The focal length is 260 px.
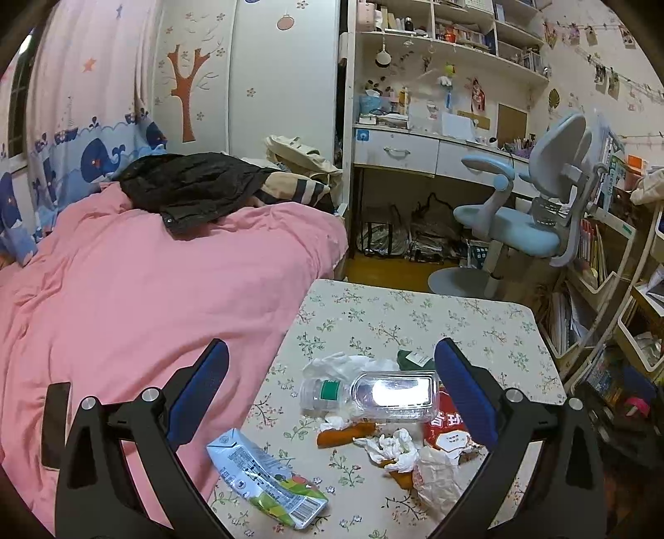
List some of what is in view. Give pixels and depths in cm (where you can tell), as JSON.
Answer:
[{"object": "green scrap", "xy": [409, 359], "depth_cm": 34.9}, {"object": "red snack wrapper", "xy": [448, 427], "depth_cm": 24.2}, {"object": "flattened drink carton", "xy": [266, 485]}, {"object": "floral table", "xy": [436, 315], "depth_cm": 46.9}, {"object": "blue desk chair", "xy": [519, 224], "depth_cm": 62.8}, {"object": "pink bed", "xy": [125, 290], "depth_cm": 35.4}]

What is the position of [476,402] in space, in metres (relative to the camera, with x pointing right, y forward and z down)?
(0.051, 0.069, 0.046)

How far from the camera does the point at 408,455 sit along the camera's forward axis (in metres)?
0.215

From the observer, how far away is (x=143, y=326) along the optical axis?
11.58 inches

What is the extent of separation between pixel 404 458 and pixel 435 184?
1.721 metres

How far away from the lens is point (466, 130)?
4.363ft

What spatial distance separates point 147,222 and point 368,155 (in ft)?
3.308

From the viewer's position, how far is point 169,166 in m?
0.913

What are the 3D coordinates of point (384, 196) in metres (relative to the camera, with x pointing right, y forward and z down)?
(0.379, 1.725, -0.513)

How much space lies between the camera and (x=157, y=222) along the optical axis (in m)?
0.563

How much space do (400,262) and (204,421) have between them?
1488 millimetres

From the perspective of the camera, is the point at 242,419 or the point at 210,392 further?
the point at 242,419

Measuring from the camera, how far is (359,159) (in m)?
1.178

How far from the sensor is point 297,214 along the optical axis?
734mm

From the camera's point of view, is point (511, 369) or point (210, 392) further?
point (511, 369)

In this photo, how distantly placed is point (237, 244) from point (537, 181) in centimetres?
82.6

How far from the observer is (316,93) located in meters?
1.012

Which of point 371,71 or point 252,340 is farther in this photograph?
point 371,71
